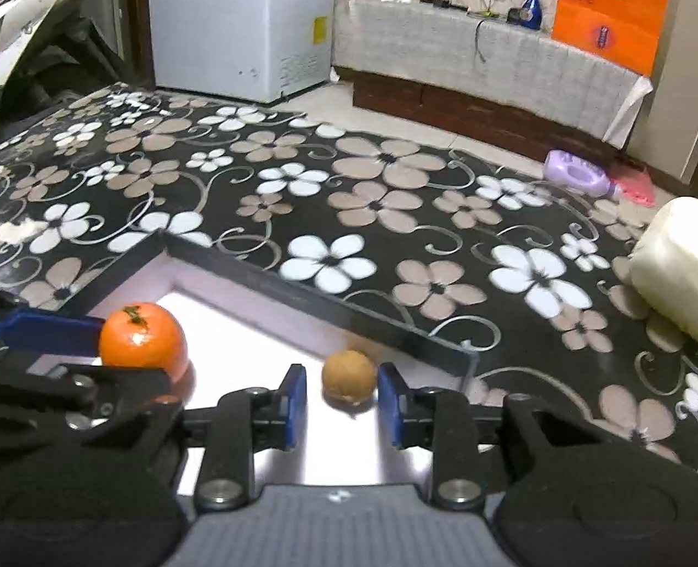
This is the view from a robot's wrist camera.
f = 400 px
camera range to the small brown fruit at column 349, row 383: 16.9 cm
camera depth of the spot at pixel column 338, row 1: 176.1 cm
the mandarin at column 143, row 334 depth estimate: 15.2 cm
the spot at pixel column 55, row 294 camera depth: 21.9 cm
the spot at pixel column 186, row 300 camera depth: 22.2 cm
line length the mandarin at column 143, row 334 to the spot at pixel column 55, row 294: 12.9 cm
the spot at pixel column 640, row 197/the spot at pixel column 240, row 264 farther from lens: the spot at pixel column 640, row 197
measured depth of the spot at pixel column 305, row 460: 16.0 cm
